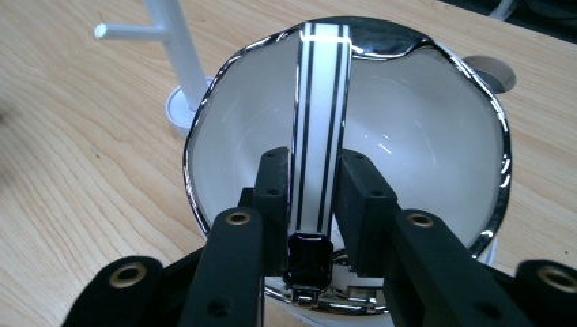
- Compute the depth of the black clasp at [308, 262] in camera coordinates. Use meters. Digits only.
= 0.094
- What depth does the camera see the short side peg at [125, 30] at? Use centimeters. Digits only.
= 14.9
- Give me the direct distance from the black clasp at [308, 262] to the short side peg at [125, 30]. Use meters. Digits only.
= 0.144
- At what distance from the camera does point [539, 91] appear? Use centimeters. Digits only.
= 24.9
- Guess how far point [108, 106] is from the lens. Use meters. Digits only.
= 0.267
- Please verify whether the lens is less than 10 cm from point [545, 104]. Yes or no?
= no
